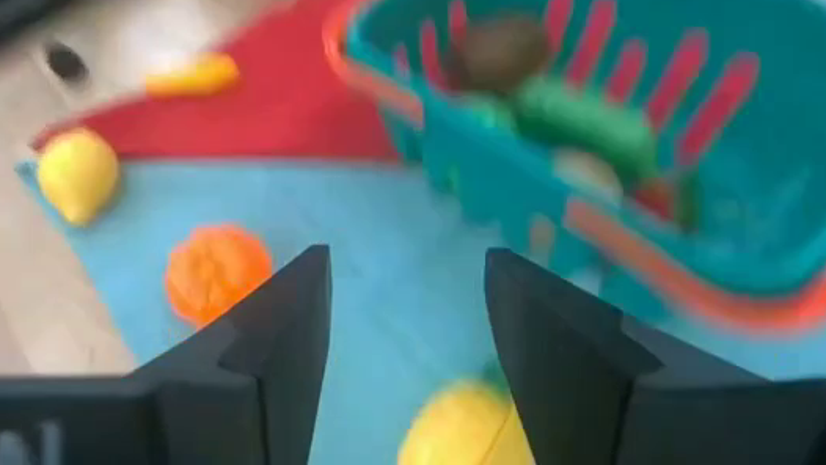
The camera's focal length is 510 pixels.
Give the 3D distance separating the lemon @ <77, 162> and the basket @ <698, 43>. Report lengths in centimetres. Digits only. 35.5
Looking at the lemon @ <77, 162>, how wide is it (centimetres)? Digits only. 4.9
